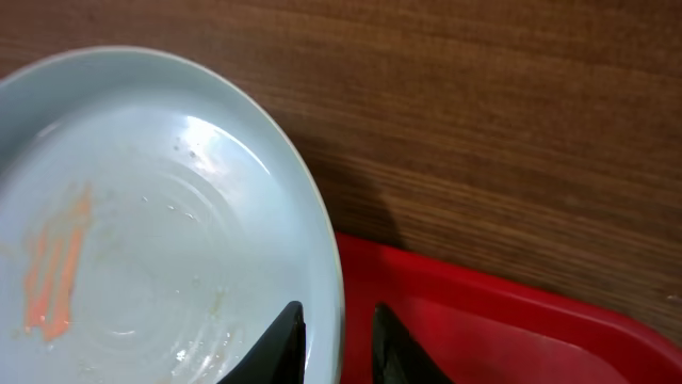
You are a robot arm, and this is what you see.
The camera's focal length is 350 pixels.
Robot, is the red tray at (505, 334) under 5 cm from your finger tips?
No

